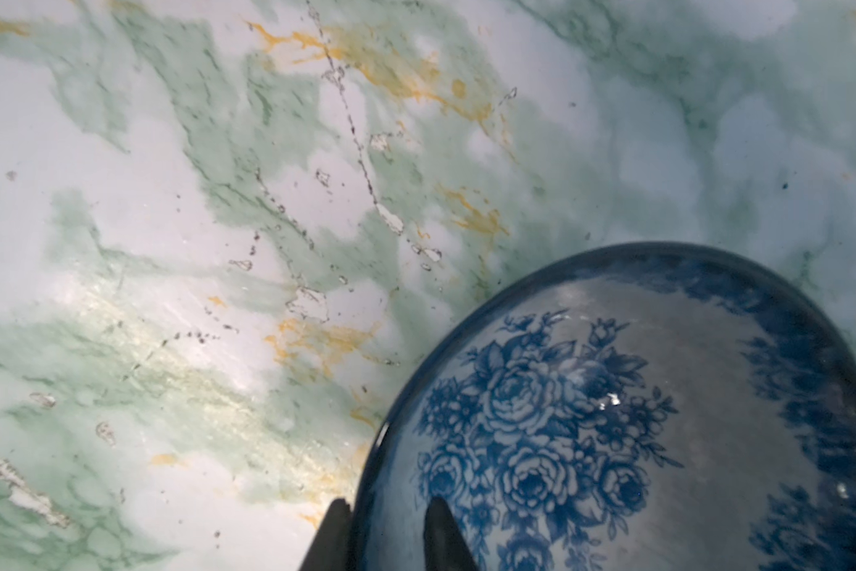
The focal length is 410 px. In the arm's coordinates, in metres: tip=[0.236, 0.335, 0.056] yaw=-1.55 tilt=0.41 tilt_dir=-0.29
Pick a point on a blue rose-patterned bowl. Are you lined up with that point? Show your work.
Blue rose-patterned bowl: at (635, 423)
Where the gripper would land: (379, 521)
Error right in the image ≈ 0.084 m
Error up in the image ≈ 0.008 m
Image right, in the arm's axes = (cos(yaw), sin(yaw)) = (cos(-1.55), sin(-1.55)) = (0.021, -1.000)
Image up, in the arm's axes = (-sin(yaw), cos(yaw)) = (1.000, 0.021)
Move = error right × image right + error up × image up = 0.084 × (0.021, -1.000) + 0.008 × (1.000, 0.021) = (0.010, -0.084) m
Goal = tip + move = (0.236, 0.335) + (0.010, -0.084) = (0.246, 0.251) m
Distance to move = √(0.010² + (-0.084)²) = 0.085 m
Lined up (within 0.02 m)? 0.085 ≥ 0.02, so no
